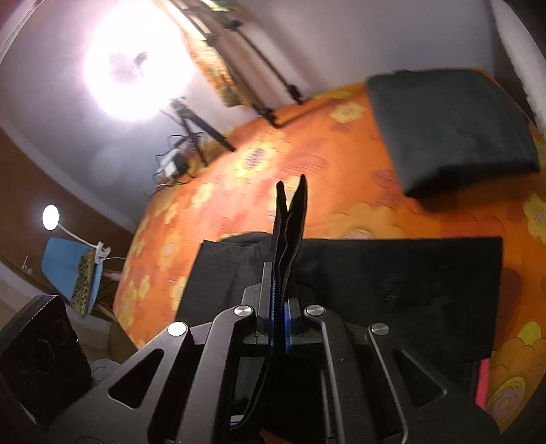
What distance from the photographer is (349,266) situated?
6.62 inches

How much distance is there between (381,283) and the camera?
6.02 inches

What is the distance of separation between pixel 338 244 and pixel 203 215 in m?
0.332

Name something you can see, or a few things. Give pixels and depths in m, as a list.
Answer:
- orange bedspread (273, 171): 0.379 m

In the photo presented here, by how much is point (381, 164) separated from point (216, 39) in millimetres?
386

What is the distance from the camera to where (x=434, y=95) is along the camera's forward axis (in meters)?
0.213

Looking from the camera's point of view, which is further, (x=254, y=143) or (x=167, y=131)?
(x=167, y=131)

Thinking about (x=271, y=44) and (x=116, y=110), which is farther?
(x=116, y=110)

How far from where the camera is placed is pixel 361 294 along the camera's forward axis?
155mm

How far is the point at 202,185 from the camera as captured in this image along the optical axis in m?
0.522

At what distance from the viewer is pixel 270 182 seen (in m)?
0.368

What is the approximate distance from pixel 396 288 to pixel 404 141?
0.187 meters

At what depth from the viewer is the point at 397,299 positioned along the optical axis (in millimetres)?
143

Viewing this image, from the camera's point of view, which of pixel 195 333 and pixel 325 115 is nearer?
pixel 195 333

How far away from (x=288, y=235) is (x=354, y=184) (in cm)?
19.4

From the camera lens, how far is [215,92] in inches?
17.60

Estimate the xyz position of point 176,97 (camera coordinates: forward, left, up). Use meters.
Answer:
(0.428, 0.246, 0.298)

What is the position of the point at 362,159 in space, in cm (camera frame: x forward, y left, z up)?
(28.1, -12.9, 8.2)
